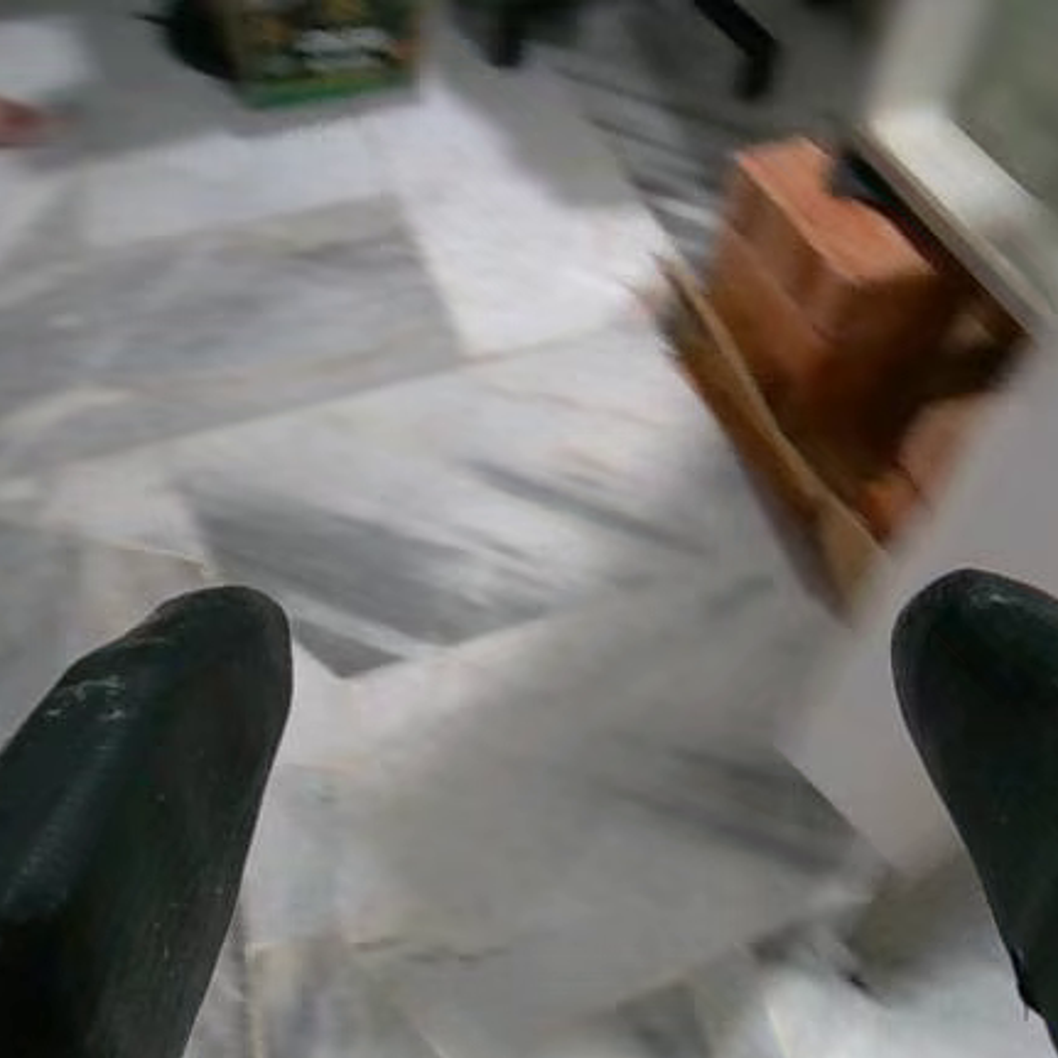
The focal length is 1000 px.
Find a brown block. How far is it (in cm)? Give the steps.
Location: (845, 263)
Edges: (736, 167), (913, 322)
Span in the image = √((913 − 736)² + (322 − 167)²) = 235 px
Physical span ≈ 21.7 cm
Distance = focal length × physical span ÷ span in the image = 1000 × 21.7 ÷ 235 = 92.3 cm
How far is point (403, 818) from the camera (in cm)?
77.2
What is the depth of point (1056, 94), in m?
0.80
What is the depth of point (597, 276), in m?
1.10
